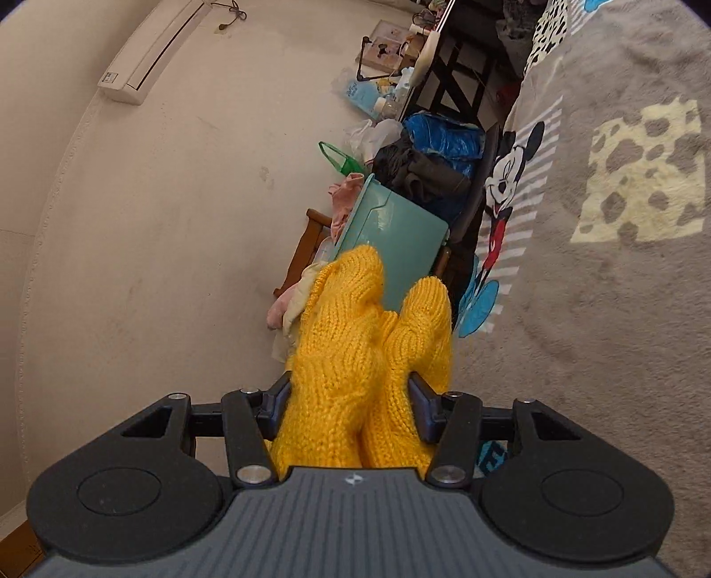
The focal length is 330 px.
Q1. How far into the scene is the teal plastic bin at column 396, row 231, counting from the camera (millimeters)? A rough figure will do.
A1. 1002 mm

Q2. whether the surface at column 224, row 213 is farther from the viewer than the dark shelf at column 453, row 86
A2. yes

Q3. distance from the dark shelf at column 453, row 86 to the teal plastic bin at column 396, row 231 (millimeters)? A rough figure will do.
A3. 547 mm

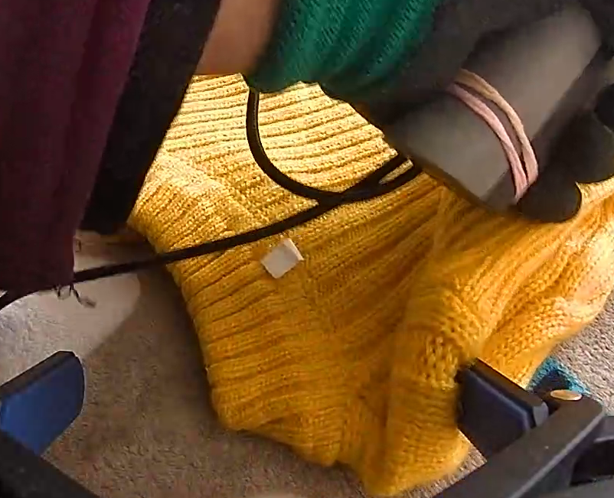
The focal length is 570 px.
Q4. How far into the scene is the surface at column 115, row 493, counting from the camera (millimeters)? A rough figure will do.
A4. 153 mm

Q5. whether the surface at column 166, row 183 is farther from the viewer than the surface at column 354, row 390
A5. yes

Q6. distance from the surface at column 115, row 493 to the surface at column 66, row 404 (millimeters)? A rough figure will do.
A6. 55 mm

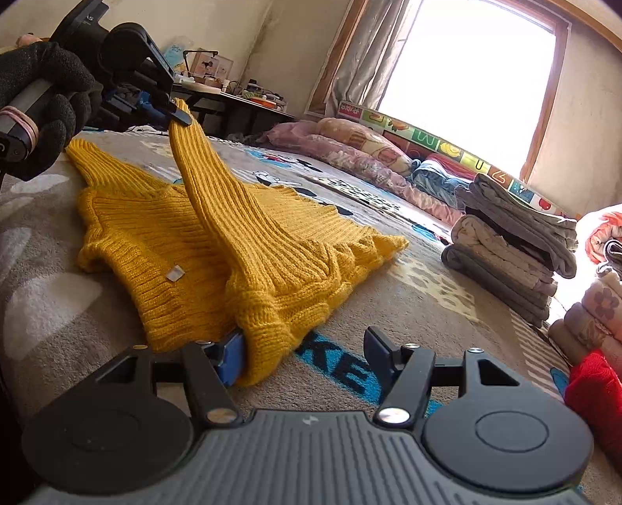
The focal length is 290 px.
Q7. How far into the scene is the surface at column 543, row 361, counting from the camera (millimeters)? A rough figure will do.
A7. 287 mm

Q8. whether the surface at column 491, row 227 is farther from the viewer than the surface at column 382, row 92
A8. no

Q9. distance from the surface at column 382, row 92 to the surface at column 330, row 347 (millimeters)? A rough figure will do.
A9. 1860 mm

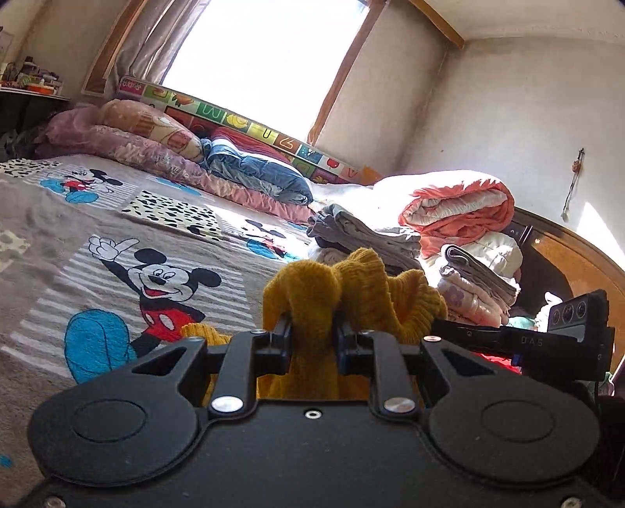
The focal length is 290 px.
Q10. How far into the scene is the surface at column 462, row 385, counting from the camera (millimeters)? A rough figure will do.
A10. 61 mm

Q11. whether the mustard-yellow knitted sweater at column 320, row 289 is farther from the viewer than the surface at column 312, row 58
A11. no

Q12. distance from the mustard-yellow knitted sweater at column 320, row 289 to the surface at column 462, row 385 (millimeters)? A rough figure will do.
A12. 76 mm

